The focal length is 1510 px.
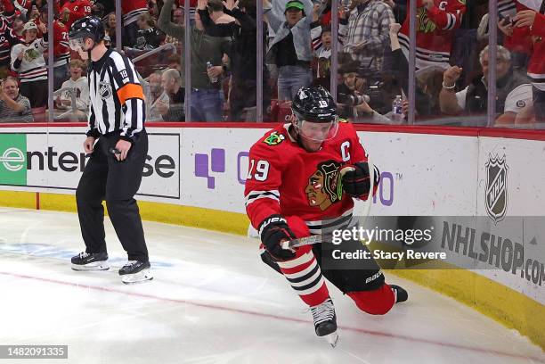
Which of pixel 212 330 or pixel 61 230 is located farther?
pixel 61 230

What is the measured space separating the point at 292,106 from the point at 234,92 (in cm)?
604

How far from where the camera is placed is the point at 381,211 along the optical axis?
799 centimetres

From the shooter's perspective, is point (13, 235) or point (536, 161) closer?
point (536, 161)

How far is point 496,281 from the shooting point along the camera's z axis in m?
5.98

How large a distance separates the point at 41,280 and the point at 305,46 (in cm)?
333

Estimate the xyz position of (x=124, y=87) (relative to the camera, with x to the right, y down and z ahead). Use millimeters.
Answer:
(-711, -451, 7250)

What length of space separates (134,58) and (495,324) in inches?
290

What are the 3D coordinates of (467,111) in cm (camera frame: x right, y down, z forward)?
(94, -34, 731)

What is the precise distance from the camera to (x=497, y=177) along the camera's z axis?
19.5ft

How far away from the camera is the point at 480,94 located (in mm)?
7055

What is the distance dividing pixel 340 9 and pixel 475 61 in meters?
2.43

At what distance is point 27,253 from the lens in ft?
29.5

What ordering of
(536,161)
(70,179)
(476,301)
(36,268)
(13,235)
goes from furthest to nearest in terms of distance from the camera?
(70,179) → (13,235) → (36,268) → (476,301) → (536,161)

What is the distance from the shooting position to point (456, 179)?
22.1 feet

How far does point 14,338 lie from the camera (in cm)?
549

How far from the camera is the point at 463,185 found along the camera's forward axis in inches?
260

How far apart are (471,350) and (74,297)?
226cm

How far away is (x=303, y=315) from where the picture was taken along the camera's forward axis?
6199mm

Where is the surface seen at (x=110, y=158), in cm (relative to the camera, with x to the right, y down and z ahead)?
(-78, -11, 730)

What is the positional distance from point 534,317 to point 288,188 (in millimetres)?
992

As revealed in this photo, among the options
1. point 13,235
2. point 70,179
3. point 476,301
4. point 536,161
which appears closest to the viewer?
point 536,161

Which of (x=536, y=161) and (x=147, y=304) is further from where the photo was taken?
(x=147, y=304)
